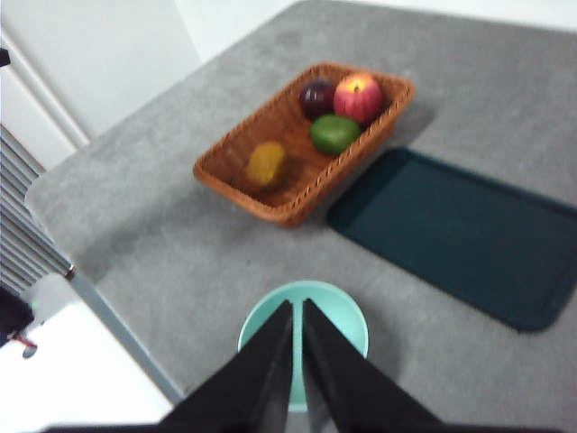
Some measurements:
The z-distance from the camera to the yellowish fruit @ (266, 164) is 53.4 cm.
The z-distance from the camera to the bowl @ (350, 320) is 39.1 cm.
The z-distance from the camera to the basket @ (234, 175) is 59.8 cm.
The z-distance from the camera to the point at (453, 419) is 34.8 cm.
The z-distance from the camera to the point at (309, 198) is 47.3 cm.
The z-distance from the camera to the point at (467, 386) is 36.1 cm.
